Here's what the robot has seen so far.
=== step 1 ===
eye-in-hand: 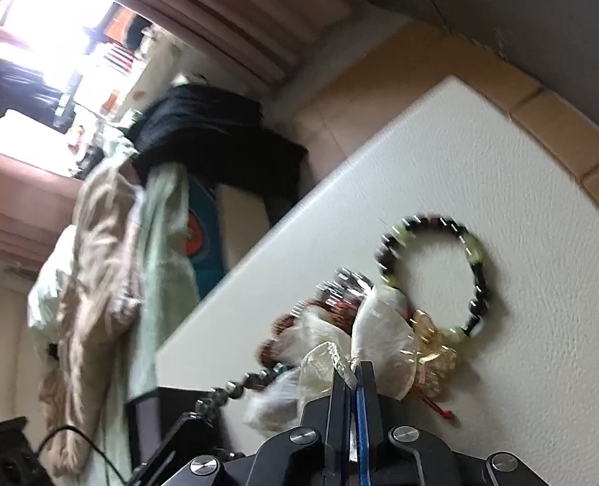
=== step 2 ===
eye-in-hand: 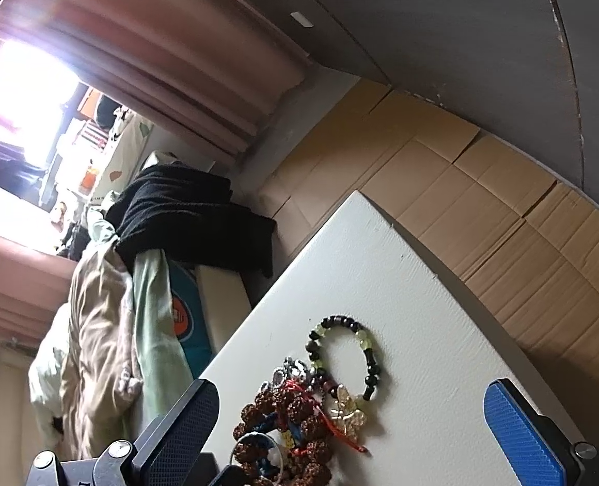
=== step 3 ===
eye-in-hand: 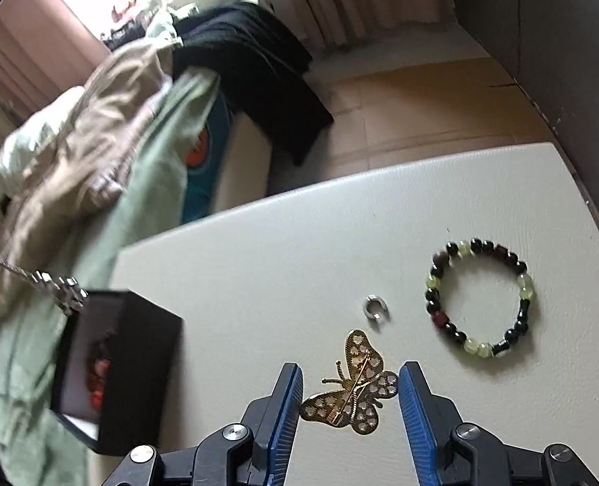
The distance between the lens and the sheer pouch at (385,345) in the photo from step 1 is 12 cm.
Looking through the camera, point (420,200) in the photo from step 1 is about 17 cm away.
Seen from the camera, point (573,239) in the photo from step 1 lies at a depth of 10 cm.
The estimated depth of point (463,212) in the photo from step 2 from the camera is 65 cm.
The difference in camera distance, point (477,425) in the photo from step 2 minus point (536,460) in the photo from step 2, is 8 cm.
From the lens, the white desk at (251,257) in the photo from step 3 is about 24 cm away.
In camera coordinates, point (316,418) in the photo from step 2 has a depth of 20 cm.
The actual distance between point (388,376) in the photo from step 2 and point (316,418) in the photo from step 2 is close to 6 cm.
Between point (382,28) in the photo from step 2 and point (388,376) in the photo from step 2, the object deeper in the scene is point (382,28) in the photo from step 2.
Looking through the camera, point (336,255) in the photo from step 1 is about 20 cm away.
